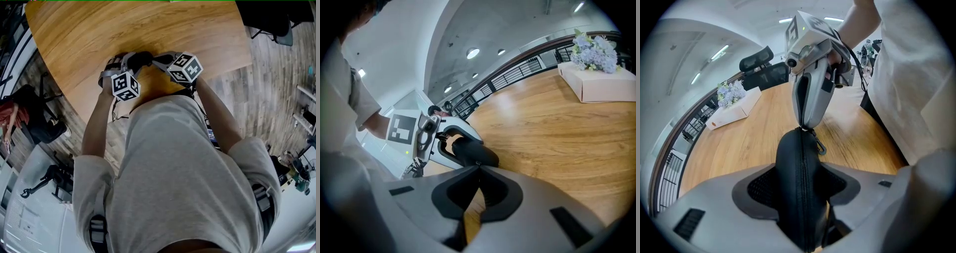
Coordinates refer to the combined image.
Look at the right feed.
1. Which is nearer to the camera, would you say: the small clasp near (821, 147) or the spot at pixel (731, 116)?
The small clasp near (821, 147) is the nearer one.
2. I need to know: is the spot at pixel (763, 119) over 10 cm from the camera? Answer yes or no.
Yes.
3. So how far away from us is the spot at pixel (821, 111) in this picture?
The spot at pixel (821, 111) sits about 10.2 cm away.
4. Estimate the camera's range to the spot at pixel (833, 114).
It's 19.9 cm away.
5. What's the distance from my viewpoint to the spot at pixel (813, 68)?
Estimated at 9.3 cm.
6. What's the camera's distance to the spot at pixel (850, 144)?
The depth is 13.3 cm.
